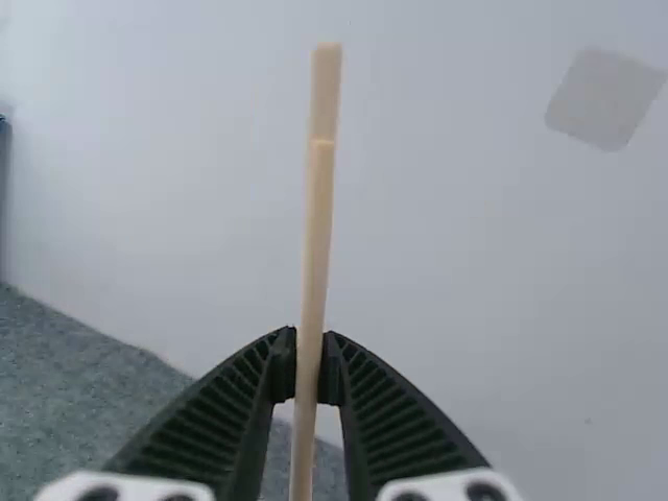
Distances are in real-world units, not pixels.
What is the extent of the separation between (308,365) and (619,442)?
37.9 cm

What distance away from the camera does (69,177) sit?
0.492 metres

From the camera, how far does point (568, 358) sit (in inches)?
15.04

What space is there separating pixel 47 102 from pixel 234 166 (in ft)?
0.702

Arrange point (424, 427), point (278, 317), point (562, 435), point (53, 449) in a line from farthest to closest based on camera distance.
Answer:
point (278, 317) → point (562, 435) → point (53, 449) → point (424, 427)

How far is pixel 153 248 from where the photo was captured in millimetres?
486

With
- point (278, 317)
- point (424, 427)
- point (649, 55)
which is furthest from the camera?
point (278, 317)

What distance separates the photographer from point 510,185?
363 millimetres

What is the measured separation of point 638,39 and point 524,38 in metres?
0.073

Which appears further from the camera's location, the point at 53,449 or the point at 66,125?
the point at 66,125

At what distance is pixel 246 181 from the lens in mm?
435

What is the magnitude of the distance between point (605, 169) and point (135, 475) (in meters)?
0.360

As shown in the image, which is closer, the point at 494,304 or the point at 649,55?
the point at 649,55

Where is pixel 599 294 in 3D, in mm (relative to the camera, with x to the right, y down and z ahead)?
(196, 34, 363)

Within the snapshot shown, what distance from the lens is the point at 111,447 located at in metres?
0.378

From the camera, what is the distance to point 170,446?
8.3 centimetres

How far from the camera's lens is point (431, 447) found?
85 mm

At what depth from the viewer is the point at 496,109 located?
35.1 centimetres

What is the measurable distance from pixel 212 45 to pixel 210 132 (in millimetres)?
73

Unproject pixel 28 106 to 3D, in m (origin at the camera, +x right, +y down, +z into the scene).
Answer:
(-0.324, -0.148, 0.483)

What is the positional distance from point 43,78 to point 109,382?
0.305 m

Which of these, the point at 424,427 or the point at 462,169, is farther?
the point at 462,169

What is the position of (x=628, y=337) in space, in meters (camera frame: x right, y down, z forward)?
(0.219, 0.067, 0.364)
